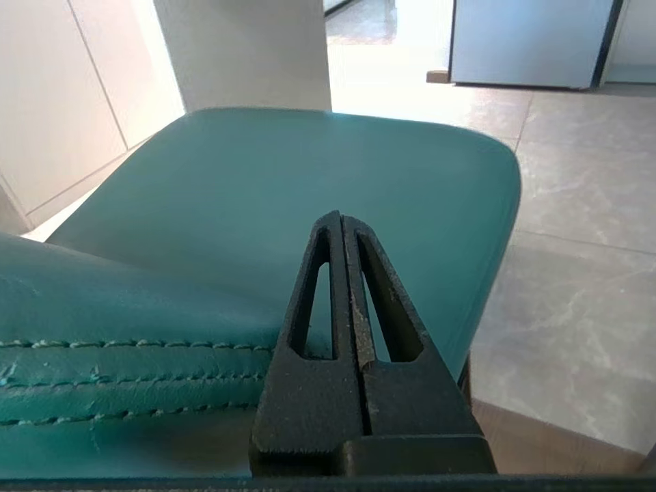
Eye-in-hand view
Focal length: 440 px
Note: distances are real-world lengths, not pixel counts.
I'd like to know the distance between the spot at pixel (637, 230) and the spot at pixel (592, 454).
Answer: About 0.73 metres.
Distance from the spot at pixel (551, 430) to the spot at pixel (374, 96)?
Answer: About 1.74 metres.
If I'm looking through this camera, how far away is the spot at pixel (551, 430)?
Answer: About 0.84 metres.
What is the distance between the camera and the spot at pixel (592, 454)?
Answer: About 0.80 metres.
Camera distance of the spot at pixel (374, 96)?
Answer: About 2.18 metres.
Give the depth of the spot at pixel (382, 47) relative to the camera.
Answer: About 2.76 metres.
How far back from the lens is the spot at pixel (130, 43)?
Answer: About 1.77 metres.
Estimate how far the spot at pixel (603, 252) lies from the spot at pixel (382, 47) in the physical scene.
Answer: About 2.04 metres.
